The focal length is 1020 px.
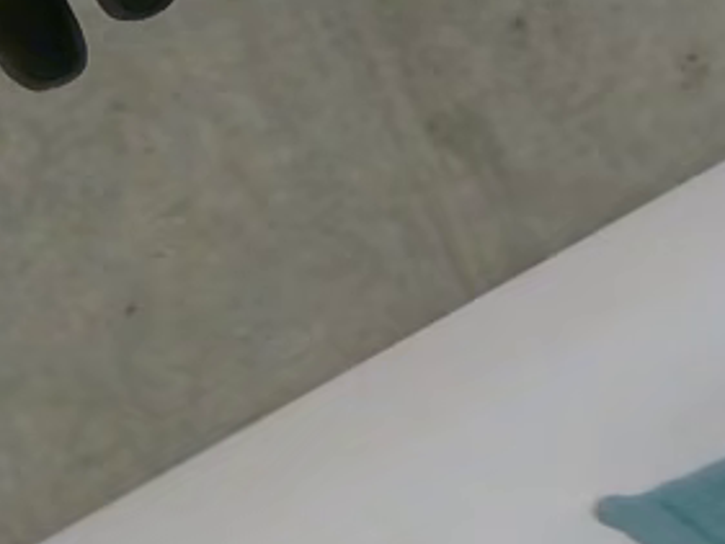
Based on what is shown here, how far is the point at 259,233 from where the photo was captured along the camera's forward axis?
64.6cm

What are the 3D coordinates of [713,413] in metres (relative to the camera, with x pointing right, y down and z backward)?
(0.155, 0.063, -0.436)

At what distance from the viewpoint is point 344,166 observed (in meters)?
0.656

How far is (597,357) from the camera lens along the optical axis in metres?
0.529

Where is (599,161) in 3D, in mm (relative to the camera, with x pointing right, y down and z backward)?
(166, -78, -701)

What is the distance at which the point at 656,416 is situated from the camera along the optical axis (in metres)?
0.453

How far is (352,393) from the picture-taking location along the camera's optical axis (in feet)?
2.066

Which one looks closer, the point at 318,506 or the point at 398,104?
the point at 318,506

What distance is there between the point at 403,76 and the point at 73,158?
8.31 inches

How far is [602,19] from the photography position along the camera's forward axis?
0.692 m

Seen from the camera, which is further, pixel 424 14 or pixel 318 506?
pixel 424 14

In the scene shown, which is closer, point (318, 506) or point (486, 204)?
point (318, 506)

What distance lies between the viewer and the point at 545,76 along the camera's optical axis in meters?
0.685

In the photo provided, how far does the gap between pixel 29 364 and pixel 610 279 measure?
0.355 m

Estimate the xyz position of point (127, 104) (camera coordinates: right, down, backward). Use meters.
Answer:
(-0.139, -0.100, -0.619)

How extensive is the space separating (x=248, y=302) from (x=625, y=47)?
1.028ft

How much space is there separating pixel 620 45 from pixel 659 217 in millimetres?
124

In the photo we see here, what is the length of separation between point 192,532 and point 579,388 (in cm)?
22.1

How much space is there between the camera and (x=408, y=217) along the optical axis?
26.38 inches

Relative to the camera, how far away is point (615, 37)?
0.696 m

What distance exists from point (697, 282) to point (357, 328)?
22.2 centimetres
